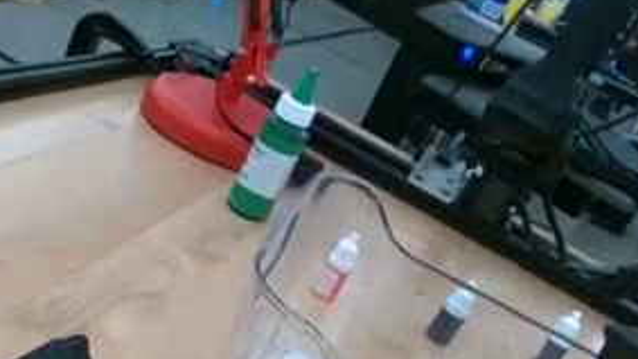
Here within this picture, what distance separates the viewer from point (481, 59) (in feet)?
3.363

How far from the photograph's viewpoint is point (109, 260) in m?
0.407

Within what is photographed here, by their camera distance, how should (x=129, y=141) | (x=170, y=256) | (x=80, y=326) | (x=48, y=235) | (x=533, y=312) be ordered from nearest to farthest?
1. (x=80, y=326)
2. (x=48, y=235)
3. (x=170, y=256)
4. (x=129, y=141)
5. (x=533, y=312)

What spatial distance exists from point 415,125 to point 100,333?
799mm

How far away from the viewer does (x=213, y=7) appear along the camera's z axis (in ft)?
15.121

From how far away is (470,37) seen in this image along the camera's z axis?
1053 mm

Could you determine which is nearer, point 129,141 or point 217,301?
point 217,301

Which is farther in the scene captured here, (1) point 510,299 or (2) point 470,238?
(2) point 470,238

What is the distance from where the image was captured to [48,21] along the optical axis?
332.3 cm

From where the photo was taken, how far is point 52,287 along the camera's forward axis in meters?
0.361

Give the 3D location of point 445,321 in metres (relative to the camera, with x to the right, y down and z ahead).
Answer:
(0.088, 0.100, 0.515)

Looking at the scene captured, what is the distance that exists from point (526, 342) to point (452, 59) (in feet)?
1.858

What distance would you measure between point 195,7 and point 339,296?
412.8 cm

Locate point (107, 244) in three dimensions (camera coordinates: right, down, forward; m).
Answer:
(-0.125, 0.038, 0.421)

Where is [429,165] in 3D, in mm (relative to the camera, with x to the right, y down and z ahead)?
(117, -14, 800)

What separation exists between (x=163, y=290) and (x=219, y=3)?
4.634m

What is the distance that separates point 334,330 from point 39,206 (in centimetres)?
19.4

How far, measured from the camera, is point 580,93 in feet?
2.265

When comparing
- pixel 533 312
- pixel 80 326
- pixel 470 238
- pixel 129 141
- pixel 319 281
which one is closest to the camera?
pixel 80 326

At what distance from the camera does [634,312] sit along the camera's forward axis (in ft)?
2.327

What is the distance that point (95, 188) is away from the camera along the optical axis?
471 millimetres

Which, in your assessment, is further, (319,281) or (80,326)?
(319,281)

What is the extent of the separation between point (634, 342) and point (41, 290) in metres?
0.317
